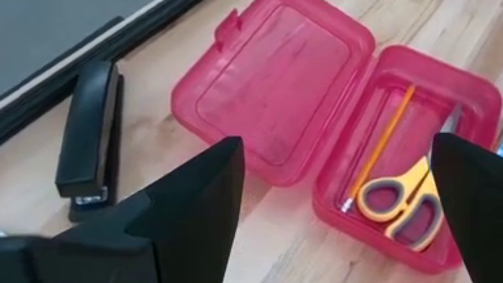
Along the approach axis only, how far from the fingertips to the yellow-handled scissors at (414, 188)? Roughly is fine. 25 cm
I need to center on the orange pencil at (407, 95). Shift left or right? right
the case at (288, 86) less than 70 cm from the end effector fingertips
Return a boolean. true
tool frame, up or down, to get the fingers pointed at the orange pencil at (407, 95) down
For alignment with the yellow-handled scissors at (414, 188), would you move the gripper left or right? right
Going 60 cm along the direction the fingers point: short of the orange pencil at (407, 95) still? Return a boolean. false
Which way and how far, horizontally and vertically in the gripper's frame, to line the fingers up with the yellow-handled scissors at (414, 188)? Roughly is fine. right by 10 cm; down by 18 cm
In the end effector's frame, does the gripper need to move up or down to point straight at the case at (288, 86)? down
